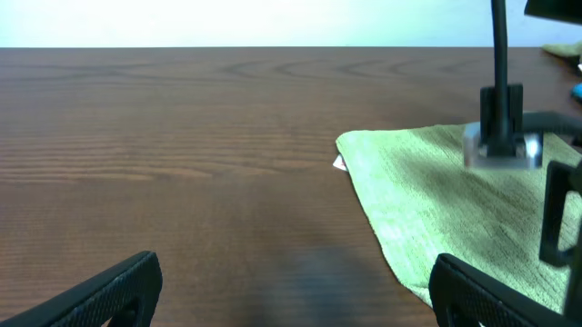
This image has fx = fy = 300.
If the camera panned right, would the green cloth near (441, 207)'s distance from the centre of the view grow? no
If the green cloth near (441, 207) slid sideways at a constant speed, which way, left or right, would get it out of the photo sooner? right
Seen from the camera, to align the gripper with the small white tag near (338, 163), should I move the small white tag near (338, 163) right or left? left
